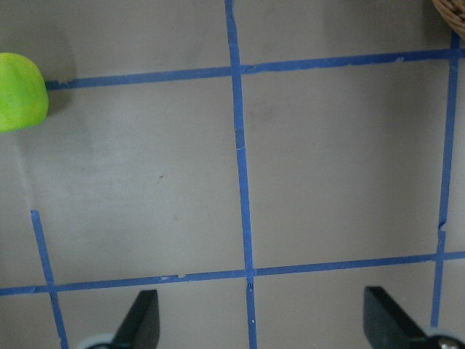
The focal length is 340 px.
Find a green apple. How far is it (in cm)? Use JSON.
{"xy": [23, 91], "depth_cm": 31.2}
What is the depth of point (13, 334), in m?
0.434
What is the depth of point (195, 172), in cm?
38.8
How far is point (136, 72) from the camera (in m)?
0.361
